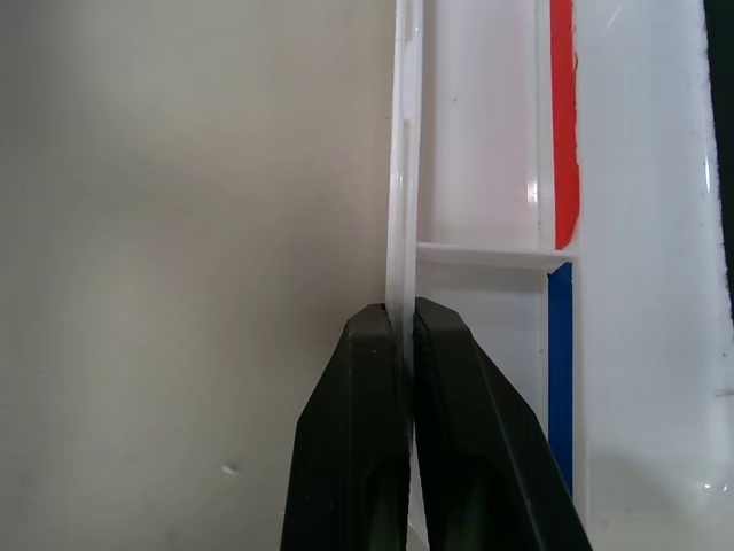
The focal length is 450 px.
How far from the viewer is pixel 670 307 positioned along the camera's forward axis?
0.107 meters

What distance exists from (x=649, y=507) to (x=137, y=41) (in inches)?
6.32

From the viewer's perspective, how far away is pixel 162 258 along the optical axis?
0.101 m

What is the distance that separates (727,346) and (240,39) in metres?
0.137

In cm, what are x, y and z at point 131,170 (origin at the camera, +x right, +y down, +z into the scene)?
(-5.2, -2.4, 10.3)

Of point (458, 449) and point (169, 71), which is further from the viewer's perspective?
point (169, 71)

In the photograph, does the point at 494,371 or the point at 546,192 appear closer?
the point at 494,371

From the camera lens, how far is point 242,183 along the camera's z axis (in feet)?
0.341

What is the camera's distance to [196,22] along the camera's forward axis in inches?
4.28

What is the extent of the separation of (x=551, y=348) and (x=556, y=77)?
0.067 metres

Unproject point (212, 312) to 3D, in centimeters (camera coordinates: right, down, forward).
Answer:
(-3.3, 0.8, 10.0)

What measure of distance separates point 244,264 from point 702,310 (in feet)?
0.355

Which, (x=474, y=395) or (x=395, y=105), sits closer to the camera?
(x=474, y=395)

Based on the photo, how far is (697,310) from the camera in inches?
4.21

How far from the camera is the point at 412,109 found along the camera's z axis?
0.108m

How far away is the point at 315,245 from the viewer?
102 millimetres

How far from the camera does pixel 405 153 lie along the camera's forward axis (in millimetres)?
106

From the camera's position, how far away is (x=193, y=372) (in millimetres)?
98

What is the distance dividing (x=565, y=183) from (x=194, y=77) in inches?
3.64

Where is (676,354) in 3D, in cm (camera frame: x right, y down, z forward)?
(7.4, 1.8, 10.5)
